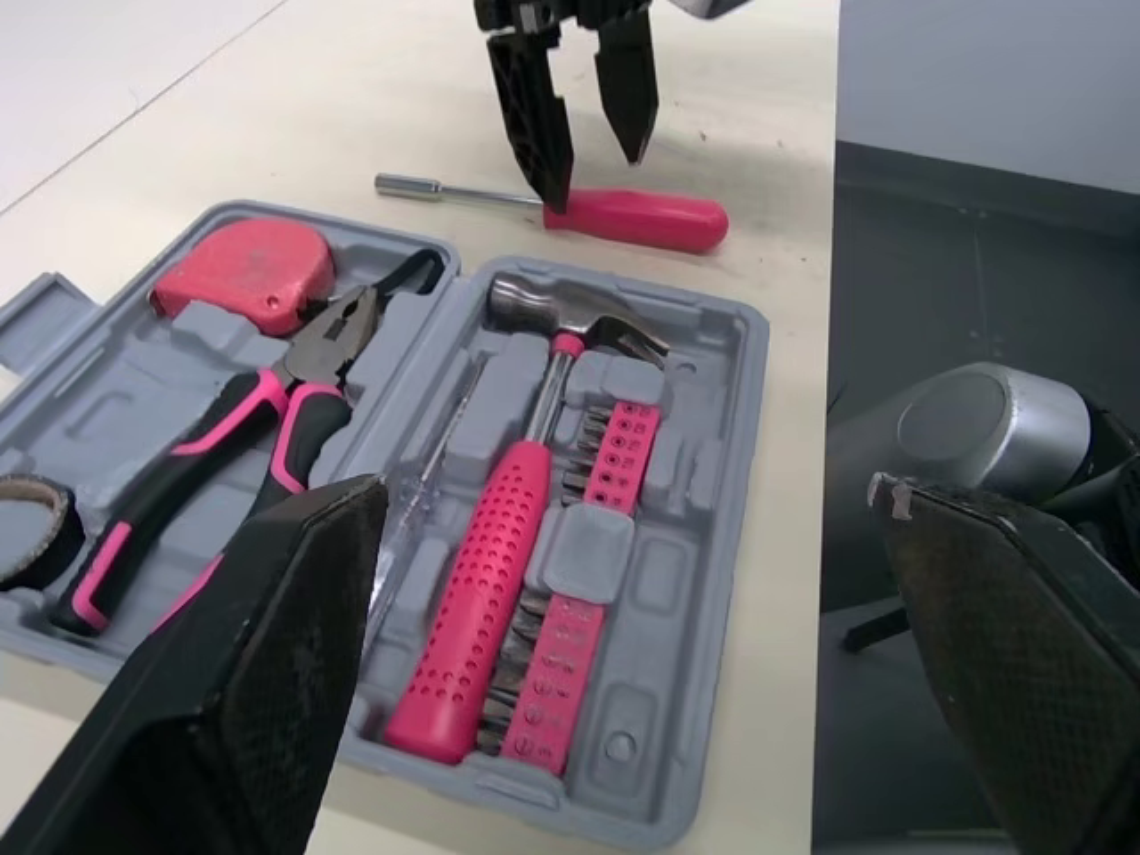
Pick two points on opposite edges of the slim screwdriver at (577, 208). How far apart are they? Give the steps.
Real span ≈ 17.7 cm
Endpoints: (374, 180), (725, 230)
Apparent span = sqrt((725 - 374)^2 + (230 - 180)^2) = 355 px
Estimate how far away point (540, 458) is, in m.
0.233
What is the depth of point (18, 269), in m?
0.310
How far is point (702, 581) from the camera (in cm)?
20.9
